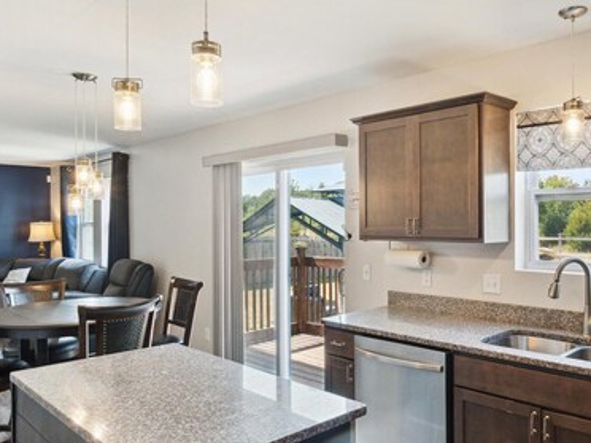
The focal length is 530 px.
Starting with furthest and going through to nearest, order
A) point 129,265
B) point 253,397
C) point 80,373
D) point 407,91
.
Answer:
point 129,265, point 407,91, point 80,373, point 253,397

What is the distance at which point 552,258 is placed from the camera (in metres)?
2.83

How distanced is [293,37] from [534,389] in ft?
6.93

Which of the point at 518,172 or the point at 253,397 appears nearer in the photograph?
the point at 253,397

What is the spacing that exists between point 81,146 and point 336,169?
3.98 meters

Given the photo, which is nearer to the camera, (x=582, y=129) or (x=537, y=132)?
(x=582, y=129)

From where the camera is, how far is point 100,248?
768 centimetres

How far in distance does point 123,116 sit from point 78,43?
1225 millimetres

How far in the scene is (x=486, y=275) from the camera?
2.97 m

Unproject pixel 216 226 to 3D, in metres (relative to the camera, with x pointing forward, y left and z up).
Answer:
(5.14, 0.72, -0.05)

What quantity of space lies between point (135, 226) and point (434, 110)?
4.64 meters

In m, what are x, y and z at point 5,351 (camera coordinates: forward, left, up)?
(4.44, 2.25, -1.03)

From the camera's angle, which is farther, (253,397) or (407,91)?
(407,91)

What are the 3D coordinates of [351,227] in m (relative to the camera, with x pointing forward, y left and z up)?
(3.82, -0.42, -0.05)

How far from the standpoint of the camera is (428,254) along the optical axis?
10.7 feet

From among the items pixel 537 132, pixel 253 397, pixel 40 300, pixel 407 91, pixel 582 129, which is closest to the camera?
pixel 253 397

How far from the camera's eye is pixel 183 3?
249cm

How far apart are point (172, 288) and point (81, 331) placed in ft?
4.66

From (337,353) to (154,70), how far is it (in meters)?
2.13

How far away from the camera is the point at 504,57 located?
9.58 feet

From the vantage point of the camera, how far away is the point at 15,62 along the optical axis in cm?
349

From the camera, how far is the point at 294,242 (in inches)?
181

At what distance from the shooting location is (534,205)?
2.92 m
